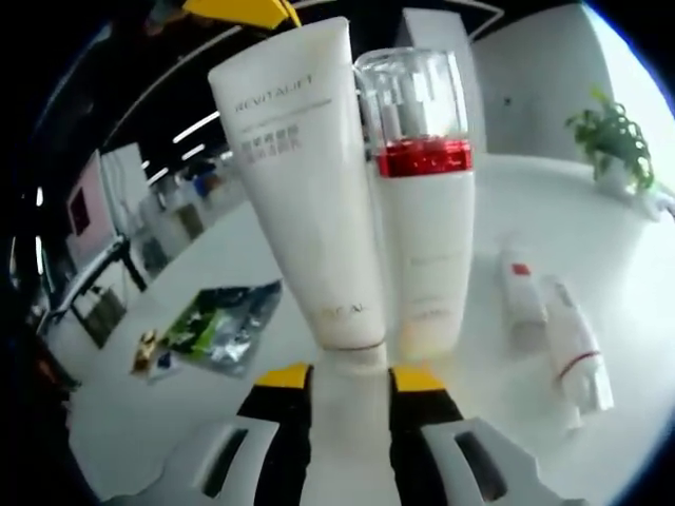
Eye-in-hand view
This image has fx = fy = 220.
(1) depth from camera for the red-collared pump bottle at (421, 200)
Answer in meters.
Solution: roughly 0.07 meters
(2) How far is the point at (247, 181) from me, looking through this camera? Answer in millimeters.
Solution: roughly 77 millimeters
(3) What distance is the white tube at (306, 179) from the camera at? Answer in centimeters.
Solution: roughly 7 centimeters
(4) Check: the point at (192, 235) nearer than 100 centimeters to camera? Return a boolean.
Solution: false
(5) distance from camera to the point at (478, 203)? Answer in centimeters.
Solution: roughly 33 centimeters
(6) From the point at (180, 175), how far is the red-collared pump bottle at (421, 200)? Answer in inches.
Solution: roughly 159 inches
